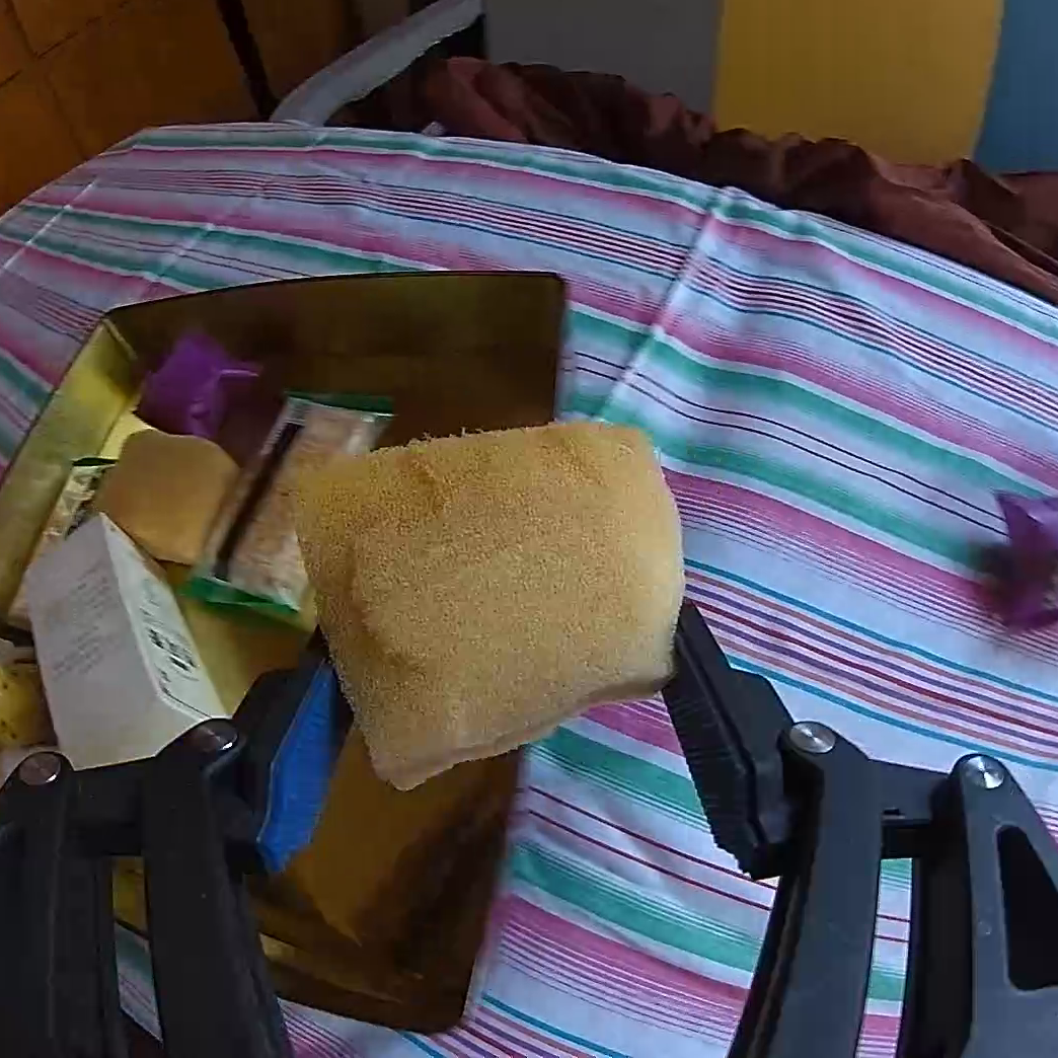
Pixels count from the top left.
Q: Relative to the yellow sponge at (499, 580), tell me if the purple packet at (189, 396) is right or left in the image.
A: Left.
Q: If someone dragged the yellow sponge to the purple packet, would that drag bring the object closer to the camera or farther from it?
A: Farther.
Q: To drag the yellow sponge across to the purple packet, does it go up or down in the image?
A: Up.
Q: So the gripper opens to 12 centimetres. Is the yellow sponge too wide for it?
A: No.
